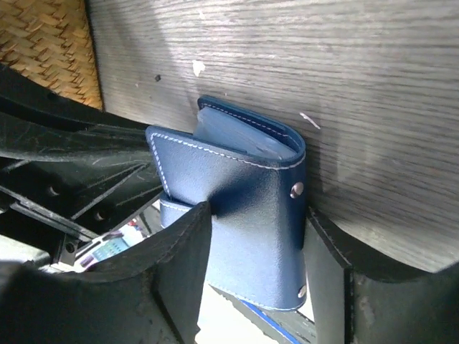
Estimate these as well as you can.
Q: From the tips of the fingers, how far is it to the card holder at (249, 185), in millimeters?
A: About 29 mm straight-line.
